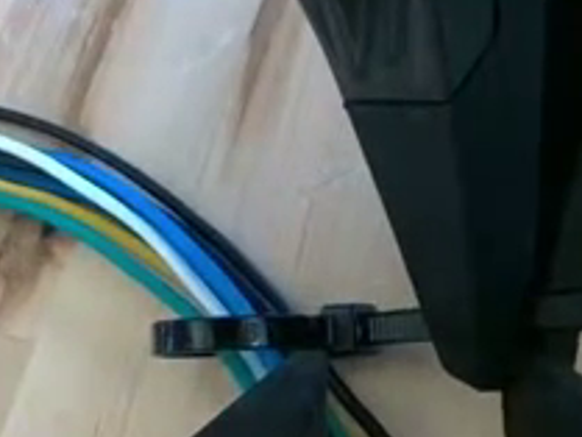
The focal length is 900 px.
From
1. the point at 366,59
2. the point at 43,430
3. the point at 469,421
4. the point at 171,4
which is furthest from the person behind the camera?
the point at 171,4

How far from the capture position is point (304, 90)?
16.5cm

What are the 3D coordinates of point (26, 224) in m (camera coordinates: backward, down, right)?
(-0.174, 0.001, -0.050)

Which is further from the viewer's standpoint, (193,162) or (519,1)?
(193,162)

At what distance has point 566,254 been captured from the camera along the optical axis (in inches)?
4.40

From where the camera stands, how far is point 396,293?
142mm

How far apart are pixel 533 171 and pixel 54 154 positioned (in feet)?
0.316

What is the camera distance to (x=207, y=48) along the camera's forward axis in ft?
0.578

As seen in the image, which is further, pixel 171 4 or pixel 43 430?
pixel 171 4

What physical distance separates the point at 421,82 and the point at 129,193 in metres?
0.072

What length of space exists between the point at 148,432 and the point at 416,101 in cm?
7.7

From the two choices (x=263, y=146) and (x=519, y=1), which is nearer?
(x=519, y=1)

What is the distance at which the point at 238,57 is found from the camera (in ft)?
0.568

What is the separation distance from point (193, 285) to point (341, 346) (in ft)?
0.088

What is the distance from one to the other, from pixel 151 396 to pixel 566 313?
3.06 inches

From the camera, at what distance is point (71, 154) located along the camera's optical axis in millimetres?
170

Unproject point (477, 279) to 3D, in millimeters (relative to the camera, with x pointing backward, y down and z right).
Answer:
(-110, 8, 23)

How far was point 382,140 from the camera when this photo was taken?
0.112 metres

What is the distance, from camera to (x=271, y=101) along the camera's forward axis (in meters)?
0.167

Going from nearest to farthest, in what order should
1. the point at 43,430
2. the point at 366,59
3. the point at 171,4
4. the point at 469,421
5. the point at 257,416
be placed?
1. the point at 257,416
2. the point at 366,59
3. the point at 469,421
4. the point at 43,430
5. the point at 171,4

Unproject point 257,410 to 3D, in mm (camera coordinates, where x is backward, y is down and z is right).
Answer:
(-89, 19, -3)

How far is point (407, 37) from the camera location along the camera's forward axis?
0.103m
